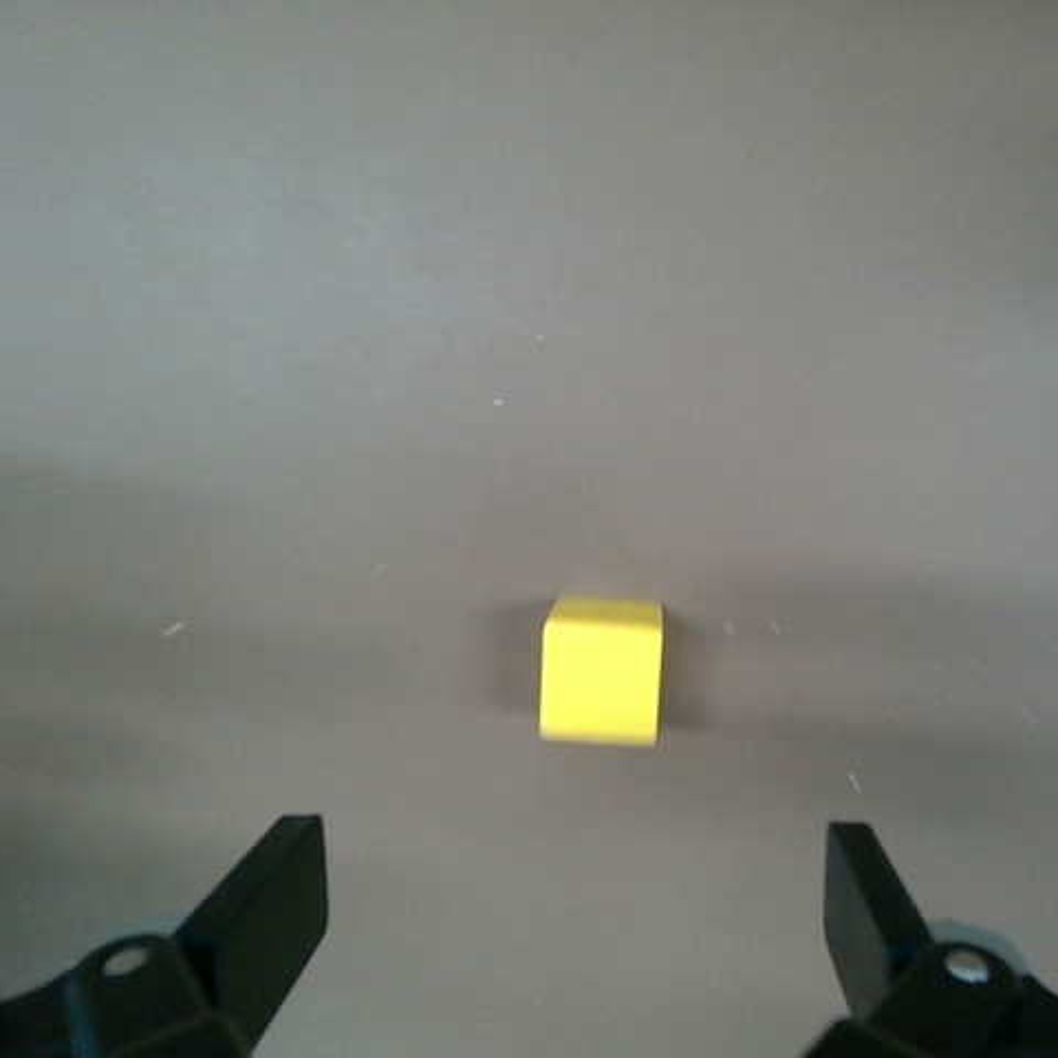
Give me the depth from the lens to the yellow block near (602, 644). Looks like 35.2 cm.
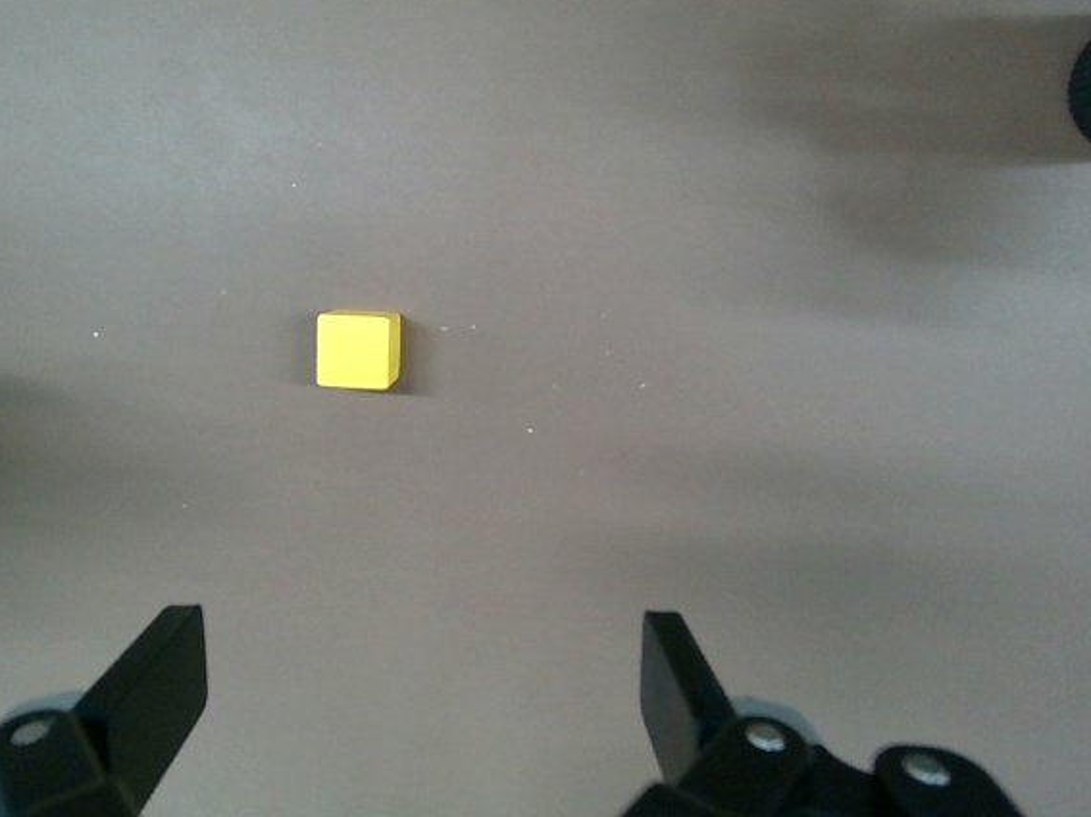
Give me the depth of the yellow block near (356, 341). Looks like 49.5 cm.
